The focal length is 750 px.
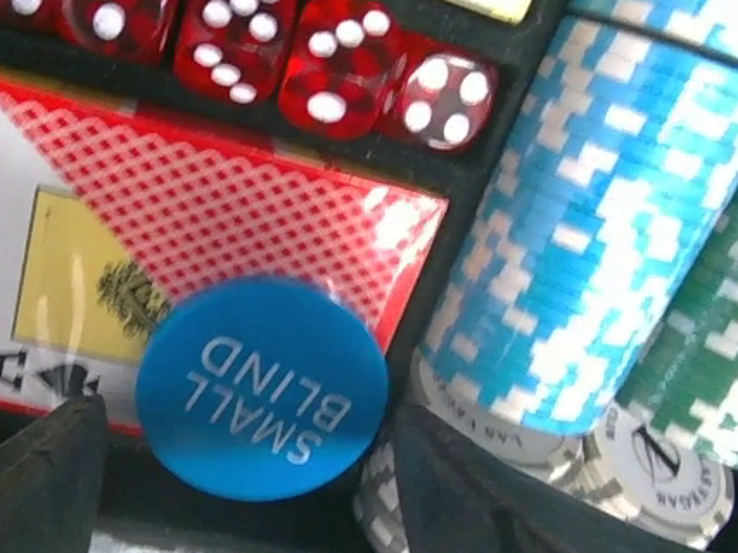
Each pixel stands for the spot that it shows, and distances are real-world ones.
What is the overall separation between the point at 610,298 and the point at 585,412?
0.023 meters

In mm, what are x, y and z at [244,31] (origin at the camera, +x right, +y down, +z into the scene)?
(-21, -40, 122)

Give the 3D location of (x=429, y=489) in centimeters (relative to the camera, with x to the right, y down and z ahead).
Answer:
(1.0, 3.5, 12.3)

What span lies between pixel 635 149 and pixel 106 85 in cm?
8.8

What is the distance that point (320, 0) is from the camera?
126 millimetres

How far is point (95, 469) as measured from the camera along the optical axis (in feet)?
0.443

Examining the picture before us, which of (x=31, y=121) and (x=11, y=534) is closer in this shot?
(x=11, y=534)

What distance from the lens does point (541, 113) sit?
13.4 cm

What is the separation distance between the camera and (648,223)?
0.427ft

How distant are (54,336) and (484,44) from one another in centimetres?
9.4

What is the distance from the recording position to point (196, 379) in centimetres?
14.0

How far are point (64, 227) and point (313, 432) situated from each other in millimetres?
63

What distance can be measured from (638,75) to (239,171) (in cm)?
6.5

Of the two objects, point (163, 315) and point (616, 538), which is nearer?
point (616, 538)

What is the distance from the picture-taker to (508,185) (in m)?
0.138

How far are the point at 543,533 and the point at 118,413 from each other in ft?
0.304

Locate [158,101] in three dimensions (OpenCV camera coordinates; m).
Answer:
(-0.038, -0.031, 0.131)

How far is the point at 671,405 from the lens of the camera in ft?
0.511

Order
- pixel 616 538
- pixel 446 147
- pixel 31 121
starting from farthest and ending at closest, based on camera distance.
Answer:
pixel 446 147 > pixel 31 121 > pixel 616 538

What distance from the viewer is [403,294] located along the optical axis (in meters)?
0.148

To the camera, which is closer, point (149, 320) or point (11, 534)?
point (11, 534)

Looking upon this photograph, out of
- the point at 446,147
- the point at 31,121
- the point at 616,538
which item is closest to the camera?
the point at 616,538

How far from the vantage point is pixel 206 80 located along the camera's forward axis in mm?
128
